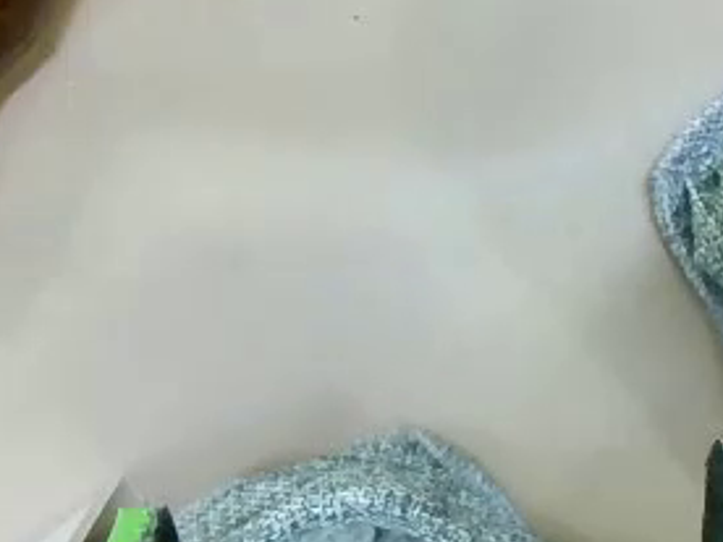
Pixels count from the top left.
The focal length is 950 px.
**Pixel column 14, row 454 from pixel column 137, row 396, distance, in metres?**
About 0.046 meters.

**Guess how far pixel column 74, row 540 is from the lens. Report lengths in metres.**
About 0.260 meters.

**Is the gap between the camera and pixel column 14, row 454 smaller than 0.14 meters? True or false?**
False.

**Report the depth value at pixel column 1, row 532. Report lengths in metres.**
About 0.273 meters.

